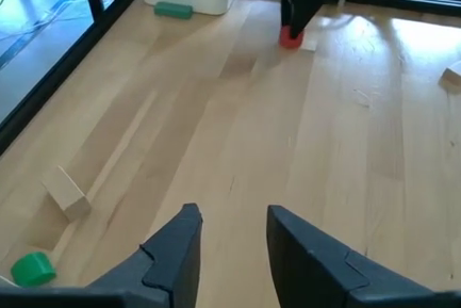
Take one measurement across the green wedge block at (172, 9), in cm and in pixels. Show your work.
Real size: about 7.7 cm
Endpoints: (154, 7), (192, 13)
Apparent size = sqrt((192 - 154)^2 + (13 - 7)^2) = 38 px
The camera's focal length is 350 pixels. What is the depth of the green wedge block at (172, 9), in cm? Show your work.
Depth = focal length * real size / apparent size = 350 * 7.7 / 38 = 70.9 cm
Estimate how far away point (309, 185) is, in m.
0.43
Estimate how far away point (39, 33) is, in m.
2.22
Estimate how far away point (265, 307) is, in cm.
34.5
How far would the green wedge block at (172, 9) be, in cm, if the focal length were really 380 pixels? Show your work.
Depth = focal length * real size / apparent size = 380 * 7.7 / 38 = 77.0 cm
